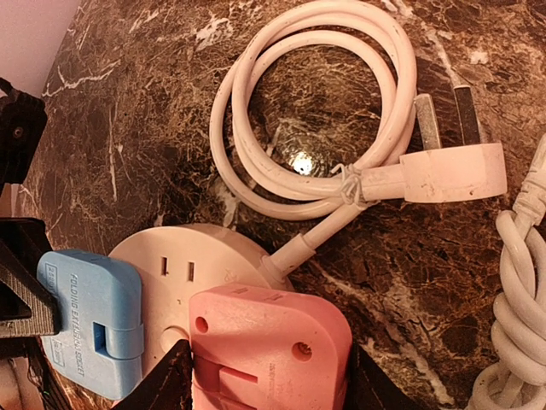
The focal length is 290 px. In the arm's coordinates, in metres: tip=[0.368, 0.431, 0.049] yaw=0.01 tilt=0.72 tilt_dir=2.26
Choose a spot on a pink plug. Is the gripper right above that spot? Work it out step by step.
Pink plug: at (270, 348)
Going straight down, the gripper lands at: (266, 354)
Error right in the picture ≈ 0.011 m
Error up in the picture ≈ 0.011 m
Picture right, in the arm's axes = (cos(yaw), sin(yaw)) = (cos(0.01), sin(0.01)) = (1.000, 0.010)
Picture up, in the arm's axes = (-sin(yaw), cos(yaw)) = (-0.010, 1.000)
Move = error right · picture right + error up · picture up = 0.011 · (1.000, 0.010) + 0.011 · (-0.010, 1.000) = (0.011, 0.011) m
New position = tip + move = (0.368, 0.431) + (0.011, 0.011) = (0.379, 0.442) m
Distance to move = √(0.011² + 0.011²) = 0.016 m
Lined up (within 0.02 m)? 0.016 < 0.02, so yes
